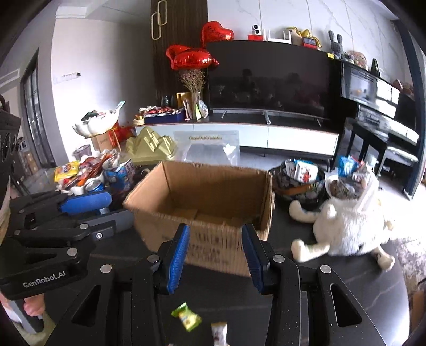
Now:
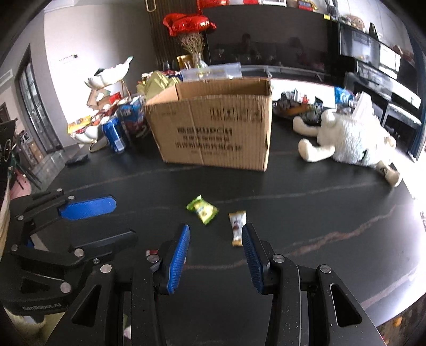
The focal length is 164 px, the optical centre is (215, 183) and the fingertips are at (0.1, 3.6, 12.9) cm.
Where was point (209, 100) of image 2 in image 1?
[195, 226]
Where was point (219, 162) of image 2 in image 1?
[205, 266]
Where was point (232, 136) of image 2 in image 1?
[220, 255]
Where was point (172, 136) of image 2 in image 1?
[156, 238]
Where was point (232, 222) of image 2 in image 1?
[213, 332]
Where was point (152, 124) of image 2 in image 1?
[135, 223]
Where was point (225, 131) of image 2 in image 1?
[213, 250]
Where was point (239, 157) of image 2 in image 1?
[226, 267]
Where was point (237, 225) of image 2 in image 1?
[218, 336]
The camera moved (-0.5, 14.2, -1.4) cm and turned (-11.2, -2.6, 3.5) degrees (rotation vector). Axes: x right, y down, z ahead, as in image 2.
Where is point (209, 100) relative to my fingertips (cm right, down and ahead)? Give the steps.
Match in image 1: (195, 226)
Lens distortion: too large to triangulate
Depth ≈ 22.8 cm
Right of the camera ≈ -1.0 cm
Down from the camera ≈ -12.7 cm
Offset = (right, down, depth) - fingertips = (-1.0, -12.7, 22.8) - (0.1, 3.6, 12.9) = (-1.1, -16.3, 9.9) cm
Between the fingers? no
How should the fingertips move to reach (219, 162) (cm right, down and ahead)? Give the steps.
Match in image 1: (205, 266)
Lens distortion: too large to triangulate
Depth ≈ 32.7 cm
Right of the camera = (x - centre x) × depth / focal length = (219 - 215) × 32.7 / 164 = 0.8 cm
Down from the camera = (y - centre y) × depth / focal length = (162 - 183) × 32.7 / 164 = -4.2 cm
Offset = (right, down, depth) - fingertips = (0.8, -4.2, 32.7) - (0.1, 3.6, 12.9) = (0.7, -7.8, 19.8) cm
Between the fingers? no
